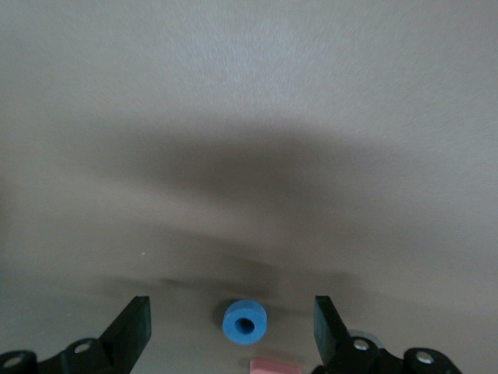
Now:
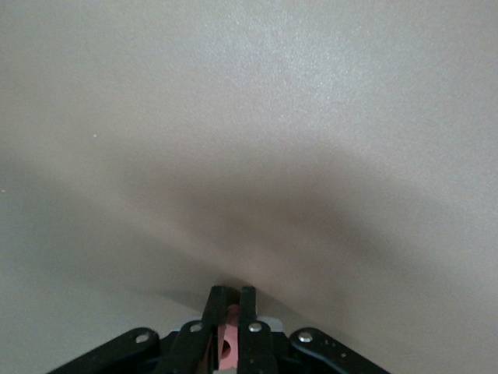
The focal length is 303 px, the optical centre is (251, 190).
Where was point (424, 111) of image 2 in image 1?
[424, 176]
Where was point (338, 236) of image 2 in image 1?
[371, 286]
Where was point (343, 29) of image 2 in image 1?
[344, 126]
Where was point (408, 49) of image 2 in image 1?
[401, 131]
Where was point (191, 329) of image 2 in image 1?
on the gripper
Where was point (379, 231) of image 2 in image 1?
[403, 275]
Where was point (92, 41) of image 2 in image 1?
[122, 176]
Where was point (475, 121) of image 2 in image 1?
[466, 176]
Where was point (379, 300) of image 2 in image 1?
[413, 326]
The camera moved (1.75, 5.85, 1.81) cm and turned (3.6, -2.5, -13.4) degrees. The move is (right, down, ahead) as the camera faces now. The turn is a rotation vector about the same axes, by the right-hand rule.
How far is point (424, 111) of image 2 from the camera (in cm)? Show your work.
In image 1: (424, 176)
Lens distortion: small
With the camera's turn undone = (424, 176) rotated by (-3.6, 2.5, 13.4) degrees = (439, 238)
Shift in y = 238 − 111 = 127 px
Pixels from centre = 238 − 190 = 48 px
Depth = (focal length × move down − pixels from centre × move ahead) ÷ shift = (303 × 5.85 − 48 × 1.81) ÷ 127 = (1772.55 − 86.88) ÷ 127 = 1685.67 ÷ 127 = 13.3 cm
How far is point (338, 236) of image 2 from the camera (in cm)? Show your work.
In image 1: (371, 286)
Lens distortion: small
With the camera's turn undone = (371, 286) rotated by (-3.6, 2.5, 13.4) degrees = (361, 337)
Shift in y = 337 − 236 = 101 px
Pixels from centre = 337 − 190 = 147 px
Depth = (focal length × move down − pixels from centre × move ahead) ÷ shift = (303 × 5.85 − 147 × 1.81) ÷ 101 = (1772.55 − 266.07) ÷ 101 = 1506.48 ÷ 101 = 14.9 cm
